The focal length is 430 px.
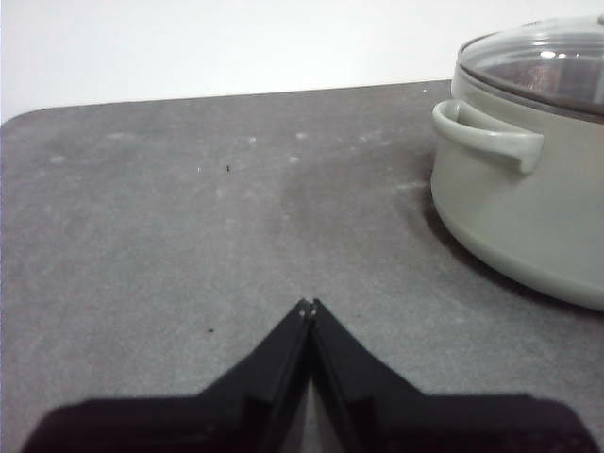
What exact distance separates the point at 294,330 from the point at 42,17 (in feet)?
2.403

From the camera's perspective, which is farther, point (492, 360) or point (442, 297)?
point (442, 297)

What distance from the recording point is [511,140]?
0.236 meters

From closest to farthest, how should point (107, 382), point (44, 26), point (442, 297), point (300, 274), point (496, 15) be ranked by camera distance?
point (107, 382), point (442, 297), point (300, 274), point (44, 26), point (496, 15)

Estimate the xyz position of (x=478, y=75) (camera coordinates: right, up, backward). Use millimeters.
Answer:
(108, 96, -274)

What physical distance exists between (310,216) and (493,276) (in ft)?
0.535

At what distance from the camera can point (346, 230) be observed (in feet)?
1.238

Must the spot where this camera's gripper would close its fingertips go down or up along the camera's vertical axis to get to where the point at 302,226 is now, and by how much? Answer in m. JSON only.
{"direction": "up", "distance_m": 0.027}

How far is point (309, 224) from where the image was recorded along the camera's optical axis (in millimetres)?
388

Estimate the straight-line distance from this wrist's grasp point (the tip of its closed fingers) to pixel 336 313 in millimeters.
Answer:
166

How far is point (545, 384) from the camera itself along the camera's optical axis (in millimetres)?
245

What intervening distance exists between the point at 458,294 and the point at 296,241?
0.449 ft

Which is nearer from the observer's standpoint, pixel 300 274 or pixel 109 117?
pixel 300 274

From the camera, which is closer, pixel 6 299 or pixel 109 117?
pixel 6 299

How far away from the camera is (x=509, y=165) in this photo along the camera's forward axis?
255mm

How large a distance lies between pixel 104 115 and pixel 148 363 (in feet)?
1.698

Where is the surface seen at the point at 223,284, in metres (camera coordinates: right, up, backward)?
(-0.065, -0.043, -0.324)

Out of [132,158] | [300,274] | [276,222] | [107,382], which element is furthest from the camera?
[132,158]

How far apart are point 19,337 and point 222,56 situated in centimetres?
53.5

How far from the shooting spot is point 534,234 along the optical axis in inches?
10.37

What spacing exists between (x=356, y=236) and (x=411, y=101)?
362mm

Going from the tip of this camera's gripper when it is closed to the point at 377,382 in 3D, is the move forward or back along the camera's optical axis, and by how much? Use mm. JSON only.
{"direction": "back", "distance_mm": 50}

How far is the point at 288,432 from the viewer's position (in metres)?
0.093

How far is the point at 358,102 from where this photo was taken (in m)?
0.658

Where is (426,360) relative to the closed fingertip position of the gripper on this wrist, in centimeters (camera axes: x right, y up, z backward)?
(7.1, -5.4, -12.8)

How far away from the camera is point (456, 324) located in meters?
0.284

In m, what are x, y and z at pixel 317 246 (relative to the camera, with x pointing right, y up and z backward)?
(0.007, -0.017, -0.359)
